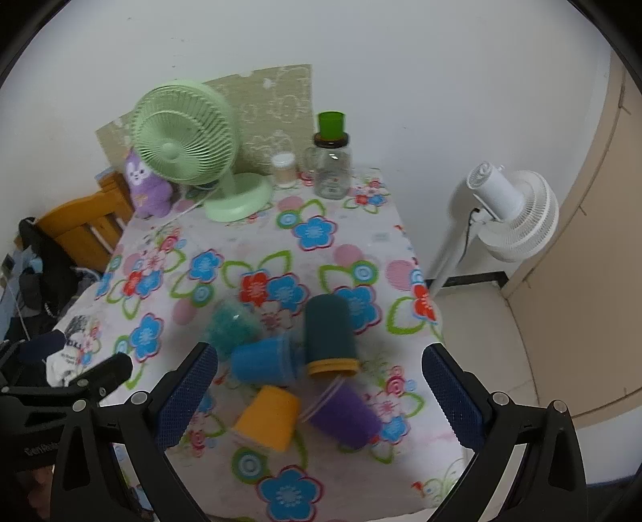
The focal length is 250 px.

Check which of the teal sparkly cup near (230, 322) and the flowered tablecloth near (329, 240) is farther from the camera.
the flowered tablecloth
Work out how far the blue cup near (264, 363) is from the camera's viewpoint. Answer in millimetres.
approx. 274 millimeters
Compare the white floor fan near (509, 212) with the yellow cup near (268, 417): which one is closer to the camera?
the yellow cup
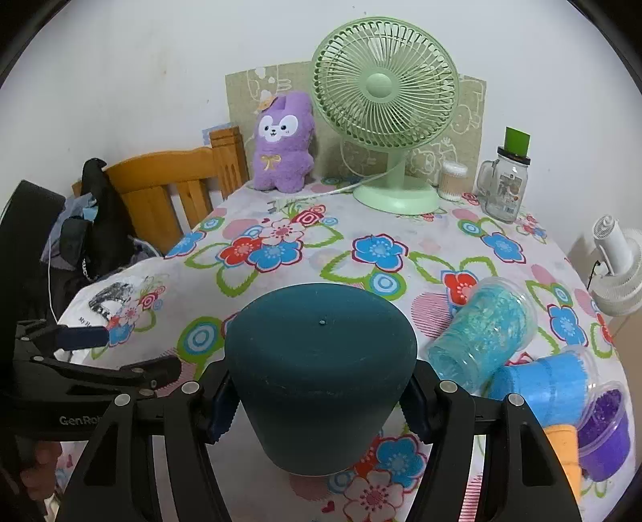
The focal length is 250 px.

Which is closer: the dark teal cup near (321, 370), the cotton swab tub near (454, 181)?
the dark teal cup
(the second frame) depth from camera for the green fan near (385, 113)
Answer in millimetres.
approx. 275 millimeters
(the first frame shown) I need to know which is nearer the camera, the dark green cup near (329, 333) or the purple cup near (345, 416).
the purple cup
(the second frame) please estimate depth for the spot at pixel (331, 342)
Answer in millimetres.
approx. 75 millimeters
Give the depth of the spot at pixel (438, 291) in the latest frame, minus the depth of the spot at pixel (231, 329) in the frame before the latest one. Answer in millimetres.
-44 millimeters
